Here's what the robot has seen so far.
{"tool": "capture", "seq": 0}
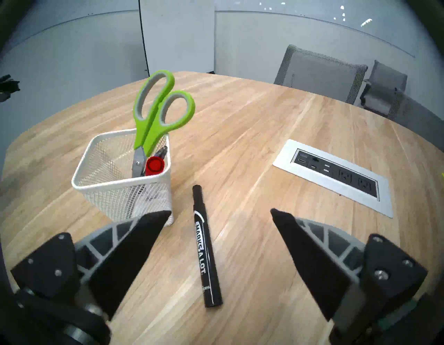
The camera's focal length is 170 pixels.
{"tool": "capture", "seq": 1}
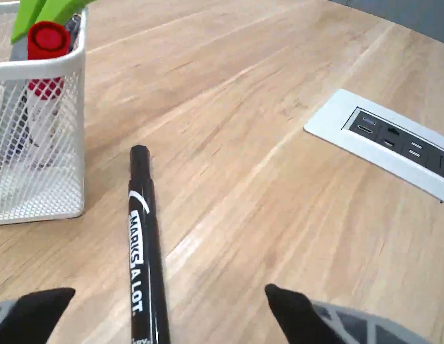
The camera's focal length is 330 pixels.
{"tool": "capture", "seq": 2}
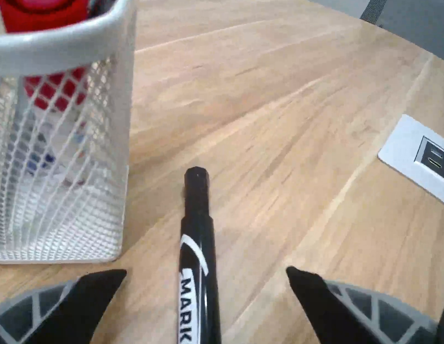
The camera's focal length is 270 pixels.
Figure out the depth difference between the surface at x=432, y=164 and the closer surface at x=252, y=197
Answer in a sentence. The difference in camera distance, the surface at x=432, y=164 minus the surface at x=252, y=197, is 2.4 inches.
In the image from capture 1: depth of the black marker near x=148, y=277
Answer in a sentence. The black marker near x=148, y=277 is at a depth of 6.1 inches.
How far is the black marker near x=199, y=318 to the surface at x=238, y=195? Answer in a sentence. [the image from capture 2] The Euclidean distance from the black marker near x=199, y=318 to the surface at x=238, y=195 measures 3.5 inches.
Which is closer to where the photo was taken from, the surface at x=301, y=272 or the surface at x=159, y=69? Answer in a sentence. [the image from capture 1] Of the surface at x=159, y=69 and the surface at x=301, y=272, the one nearer the lens is the surface at x=301, y=272.
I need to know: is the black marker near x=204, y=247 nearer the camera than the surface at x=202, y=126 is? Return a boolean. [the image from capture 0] True
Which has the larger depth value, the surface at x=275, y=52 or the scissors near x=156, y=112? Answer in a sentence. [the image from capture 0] Measured from the camera, the farther of the surface at x=275, y=52 and the scissors near x=156, y=112 is the surface at x=275, y=52.
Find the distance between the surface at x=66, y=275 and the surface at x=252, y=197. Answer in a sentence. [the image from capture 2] The 3D distance between the surface at x=66, y=275 and the surface at x=252, y=197 comes to 4.6 inches.
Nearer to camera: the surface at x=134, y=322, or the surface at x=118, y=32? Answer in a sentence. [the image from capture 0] Of the two, the surface at x=134, y=322 and the surface at x=118, y=32, the one nearest the camera is the surface at x=134, y=322.
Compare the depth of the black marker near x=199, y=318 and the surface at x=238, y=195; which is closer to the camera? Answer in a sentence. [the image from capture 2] Of the black marker near x=199, y=318 and the surface at x=238, y=195, nearest the camera position is the black marker near x=199, y=318.
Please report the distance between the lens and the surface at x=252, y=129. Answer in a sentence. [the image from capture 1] In camera coordinates, the surface at x=252, y=129 has a depth of 12.0 inches.
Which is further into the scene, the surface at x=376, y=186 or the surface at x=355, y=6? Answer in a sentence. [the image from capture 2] From the camera's viewpoint, the farther of the surface at x=376, y=186 and the surface at x=355, y=6 is the surface at x=355, y=6.
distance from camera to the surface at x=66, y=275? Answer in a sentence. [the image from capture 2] The photo places the surface at x=66, y=275 at a depth of 4.6 inches.
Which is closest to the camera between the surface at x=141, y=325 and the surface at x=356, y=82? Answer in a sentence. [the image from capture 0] The surface at x=141, y=325 and the surface at x=356, y=82 differ in depth, and the closer of them is the surface at x=141, y=325.
